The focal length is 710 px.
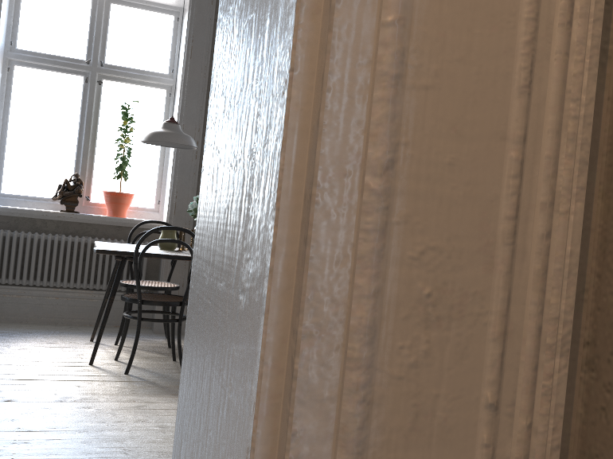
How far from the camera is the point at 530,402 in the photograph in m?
0.47

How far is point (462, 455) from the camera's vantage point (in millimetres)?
461

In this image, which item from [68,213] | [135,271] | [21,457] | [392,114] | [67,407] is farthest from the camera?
[68,213]

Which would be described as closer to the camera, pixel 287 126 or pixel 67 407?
pixel 287 126

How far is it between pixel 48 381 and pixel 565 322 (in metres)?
4.01

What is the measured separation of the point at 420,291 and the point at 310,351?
0.08 metres

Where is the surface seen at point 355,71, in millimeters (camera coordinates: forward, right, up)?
(435, 30, 98)

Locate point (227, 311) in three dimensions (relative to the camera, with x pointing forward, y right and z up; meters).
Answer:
(0.57, -0.06, -0.07)

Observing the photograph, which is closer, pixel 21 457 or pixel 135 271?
pixel 21 457

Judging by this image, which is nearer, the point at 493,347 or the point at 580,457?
the point at 493,347

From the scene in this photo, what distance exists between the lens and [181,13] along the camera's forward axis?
623 centimetres

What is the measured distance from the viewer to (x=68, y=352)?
4.87 meters

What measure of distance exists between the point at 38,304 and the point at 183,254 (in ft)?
5.73

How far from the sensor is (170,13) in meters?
6.23

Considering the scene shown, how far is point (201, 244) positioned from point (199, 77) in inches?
211

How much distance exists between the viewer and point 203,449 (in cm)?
62

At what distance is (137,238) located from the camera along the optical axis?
18.5 ft

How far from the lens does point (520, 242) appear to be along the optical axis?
468 mm

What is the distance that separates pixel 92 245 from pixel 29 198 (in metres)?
0.64

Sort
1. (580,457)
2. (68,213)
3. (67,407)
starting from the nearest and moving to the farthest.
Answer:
(580,457) → (67,407) → (68,213)

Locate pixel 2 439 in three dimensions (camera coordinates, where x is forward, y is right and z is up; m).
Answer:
(3.04, -1.25, -0.87)

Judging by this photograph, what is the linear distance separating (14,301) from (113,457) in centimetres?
326

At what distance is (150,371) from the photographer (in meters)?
4.50
